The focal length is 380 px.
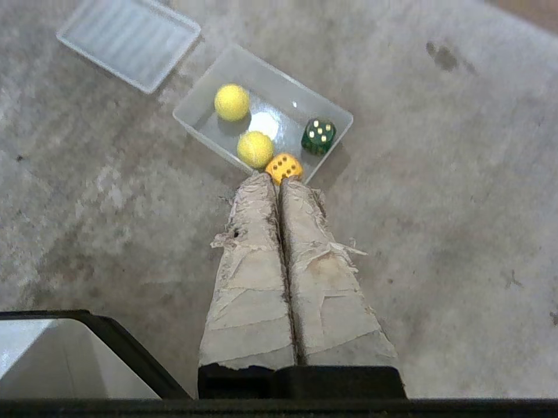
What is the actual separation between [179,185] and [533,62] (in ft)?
2.311

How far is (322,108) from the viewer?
67.2cm

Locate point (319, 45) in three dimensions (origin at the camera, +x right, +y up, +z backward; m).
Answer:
(0.079, 0.325, -0.755)

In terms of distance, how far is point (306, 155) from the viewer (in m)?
0.696

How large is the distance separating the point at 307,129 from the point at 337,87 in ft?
0.451

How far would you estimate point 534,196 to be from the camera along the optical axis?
691mm

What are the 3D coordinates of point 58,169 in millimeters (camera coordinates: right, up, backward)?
(-429, 76, -688)

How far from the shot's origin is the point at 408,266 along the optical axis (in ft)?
2.137

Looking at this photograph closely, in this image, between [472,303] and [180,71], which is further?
[180,71]

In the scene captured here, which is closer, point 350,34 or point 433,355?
point 433,355

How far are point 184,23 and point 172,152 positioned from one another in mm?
289

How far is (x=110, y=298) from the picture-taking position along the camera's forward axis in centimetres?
63.1

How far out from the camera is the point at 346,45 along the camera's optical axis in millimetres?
755

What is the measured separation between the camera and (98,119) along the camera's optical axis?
71.4 centimetres

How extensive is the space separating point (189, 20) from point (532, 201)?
73.4 cm

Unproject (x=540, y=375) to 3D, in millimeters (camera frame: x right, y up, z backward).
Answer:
(407, -261, -622)

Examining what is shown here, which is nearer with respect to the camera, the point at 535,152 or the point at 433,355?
the point at 433,355

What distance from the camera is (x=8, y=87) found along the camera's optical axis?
0.733 m

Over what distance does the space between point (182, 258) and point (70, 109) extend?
390mm

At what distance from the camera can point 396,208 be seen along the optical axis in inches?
26.61

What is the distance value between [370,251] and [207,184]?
0.311 meters
